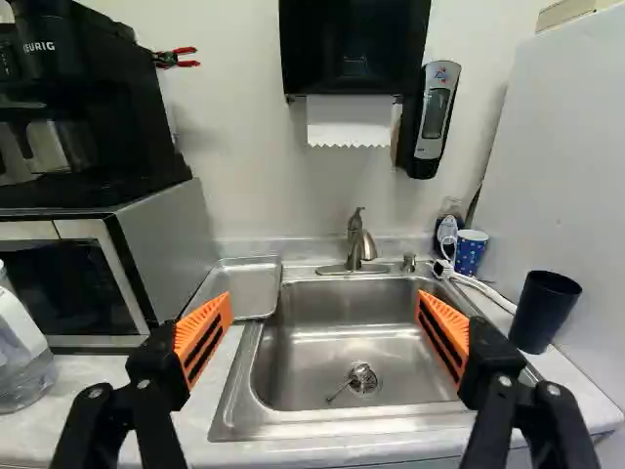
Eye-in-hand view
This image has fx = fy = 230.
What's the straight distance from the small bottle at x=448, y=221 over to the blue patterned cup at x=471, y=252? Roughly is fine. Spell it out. one hundred twenty-six millimetres
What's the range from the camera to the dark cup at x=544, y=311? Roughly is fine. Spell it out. four hundred fifty-six millimetres
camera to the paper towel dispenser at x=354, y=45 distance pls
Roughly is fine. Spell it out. four hundred fifty-two millimetres
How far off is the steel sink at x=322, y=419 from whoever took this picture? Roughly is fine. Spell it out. three hundred ninety-six millimetres
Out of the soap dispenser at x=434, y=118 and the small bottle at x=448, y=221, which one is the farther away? the small bottle
